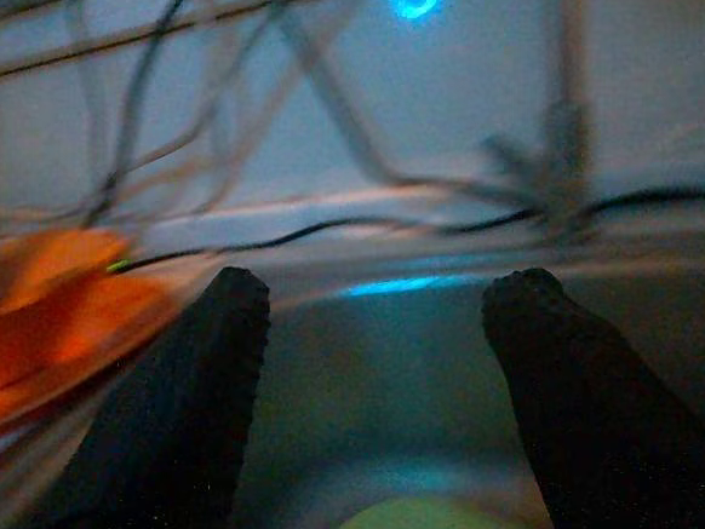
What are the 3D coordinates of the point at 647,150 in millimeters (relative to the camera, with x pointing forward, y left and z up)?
(351, -216, 83)

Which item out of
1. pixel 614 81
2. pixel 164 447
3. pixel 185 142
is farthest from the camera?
pixel 185 142

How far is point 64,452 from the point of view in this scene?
8.54 inches

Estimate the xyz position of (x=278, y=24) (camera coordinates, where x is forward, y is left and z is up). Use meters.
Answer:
(0.361, 0.056, 0.182)

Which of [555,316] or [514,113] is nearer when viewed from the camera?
[555,316]

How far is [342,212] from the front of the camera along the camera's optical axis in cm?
41.9

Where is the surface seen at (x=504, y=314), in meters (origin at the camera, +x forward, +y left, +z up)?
(0.098, -0.031, -0.010)

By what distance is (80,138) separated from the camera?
1.444ft

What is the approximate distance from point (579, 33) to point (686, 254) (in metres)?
0.160

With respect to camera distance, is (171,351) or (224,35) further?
(224,35)

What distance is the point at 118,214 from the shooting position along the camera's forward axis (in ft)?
1.524

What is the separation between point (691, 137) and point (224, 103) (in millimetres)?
353

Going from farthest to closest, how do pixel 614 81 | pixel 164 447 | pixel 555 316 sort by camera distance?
pixel 614 81, pixel 555 316, pixel 164 447

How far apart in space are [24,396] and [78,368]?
0.027 meters

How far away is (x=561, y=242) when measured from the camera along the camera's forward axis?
0.330 meters

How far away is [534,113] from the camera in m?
0.339

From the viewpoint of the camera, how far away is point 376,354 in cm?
34.0

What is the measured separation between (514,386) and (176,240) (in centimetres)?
42.1

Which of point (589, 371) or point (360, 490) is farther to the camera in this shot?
point (360, 490)

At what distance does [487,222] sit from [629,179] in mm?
106

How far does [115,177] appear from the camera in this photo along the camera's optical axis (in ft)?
1.464

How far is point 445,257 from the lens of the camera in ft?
1.129

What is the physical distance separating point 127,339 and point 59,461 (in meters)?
0.082
